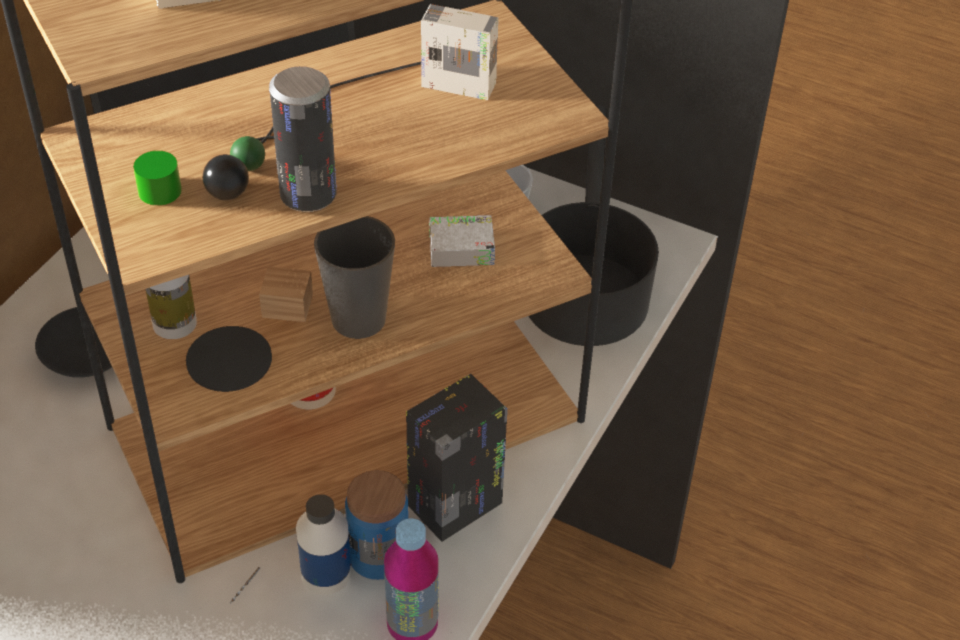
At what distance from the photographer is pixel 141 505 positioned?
1.734m

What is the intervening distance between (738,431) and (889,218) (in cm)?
75.4

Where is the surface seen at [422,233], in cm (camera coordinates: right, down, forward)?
(-6.5, -9.8, 171.4)

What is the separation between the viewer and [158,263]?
1.356 m

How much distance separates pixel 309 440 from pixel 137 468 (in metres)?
0.201

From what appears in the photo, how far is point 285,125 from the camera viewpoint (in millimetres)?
1330

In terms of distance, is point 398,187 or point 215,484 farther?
point 215,484

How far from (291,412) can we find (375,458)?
125 millimetres

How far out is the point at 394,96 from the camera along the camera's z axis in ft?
5.010

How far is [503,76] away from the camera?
1554 millimetres

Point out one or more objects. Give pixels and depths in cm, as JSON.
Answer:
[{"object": "jar", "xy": [373, 519], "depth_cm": 158.8}, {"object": "can", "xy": [303, 138], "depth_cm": 133.7}]

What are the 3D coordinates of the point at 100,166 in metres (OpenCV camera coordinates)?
(-0.363, -0.147, 1.444)

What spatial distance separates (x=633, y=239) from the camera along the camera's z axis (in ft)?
6.467

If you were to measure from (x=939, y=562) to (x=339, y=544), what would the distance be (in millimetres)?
1560

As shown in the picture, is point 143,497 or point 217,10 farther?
point 143,497

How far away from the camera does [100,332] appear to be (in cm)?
159.9

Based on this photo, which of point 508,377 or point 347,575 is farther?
point 508,377

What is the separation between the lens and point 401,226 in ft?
5.648
